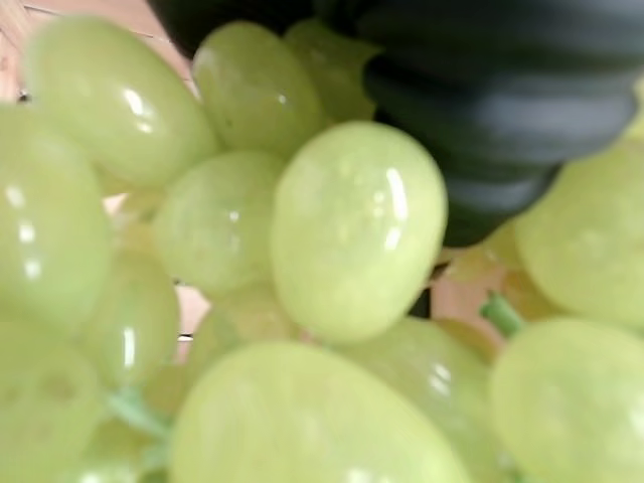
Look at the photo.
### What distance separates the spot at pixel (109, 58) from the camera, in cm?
6.8

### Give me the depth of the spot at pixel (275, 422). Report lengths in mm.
62

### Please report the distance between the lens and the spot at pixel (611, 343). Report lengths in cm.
6.4

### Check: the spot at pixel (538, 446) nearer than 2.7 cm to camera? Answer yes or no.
No.

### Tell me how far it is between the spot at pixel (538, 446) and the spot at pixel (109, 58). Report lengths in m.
0.122

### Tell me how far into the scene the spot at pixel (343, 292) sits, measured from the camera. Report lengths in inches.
2.6

